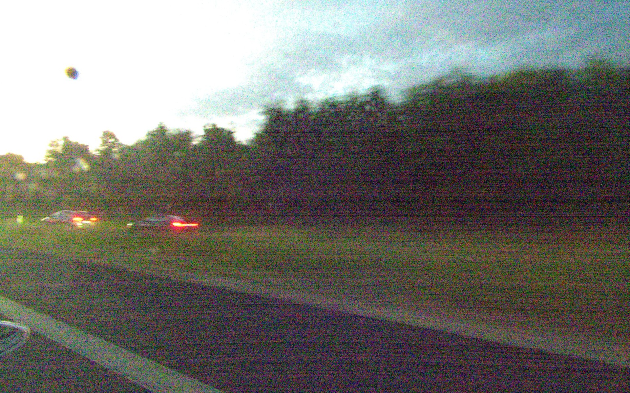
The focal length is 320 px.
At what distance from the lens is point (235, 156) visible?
31.5 metres

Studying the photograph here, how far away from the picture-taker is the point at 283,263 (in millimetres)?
7847

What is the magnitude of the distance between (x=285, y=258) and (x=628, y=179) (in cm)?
2272

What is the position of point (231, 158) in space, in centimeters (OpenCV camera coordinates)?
(-810, -416, 3126)

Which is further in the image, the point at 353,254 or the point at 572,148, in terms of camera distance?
the point at 572,148

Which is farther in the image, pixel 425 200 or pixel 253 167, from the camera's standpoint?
pixel 253 167

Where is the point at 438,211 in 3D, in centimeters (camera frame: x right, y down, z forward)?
(904, 62, 2368)

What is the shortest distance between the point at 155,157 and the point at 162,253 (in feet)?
119

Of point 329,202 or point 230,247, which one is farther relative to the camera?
point 329,202

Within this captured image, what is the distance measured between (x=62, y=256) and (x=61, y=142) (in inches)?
1787

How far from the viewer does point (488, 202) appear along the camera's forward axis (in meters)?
22.4

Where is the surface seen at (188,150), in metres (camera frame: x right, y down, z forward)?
(-16.08, -6.38, 40.85)

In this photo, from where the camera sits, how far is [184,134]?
40.8 metres

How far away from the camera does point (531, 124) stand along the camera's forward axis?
21605mm

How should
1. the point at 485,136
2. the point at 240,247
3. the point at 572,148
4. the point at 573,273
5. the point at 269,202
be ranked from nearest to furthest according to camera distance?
1. the point at 573,273
2. the point at 240,247
3. the point at 572,148
4. the point at 485,136
5. the point at 269,202

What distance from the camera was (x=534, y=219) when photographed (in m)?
21.4

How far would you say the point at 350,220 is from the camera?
2511 cm

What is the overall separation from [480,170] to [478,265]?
19.5 meters

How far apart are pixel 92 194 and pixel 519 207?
4213 cm

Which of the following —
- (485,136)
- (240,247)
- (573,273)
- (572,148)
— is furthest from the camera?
(485,136)

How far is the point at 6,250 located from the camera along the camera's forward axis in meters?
10.6

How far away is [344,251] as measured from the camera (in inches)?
280

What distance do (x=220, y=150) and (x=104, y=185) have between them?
14092mm
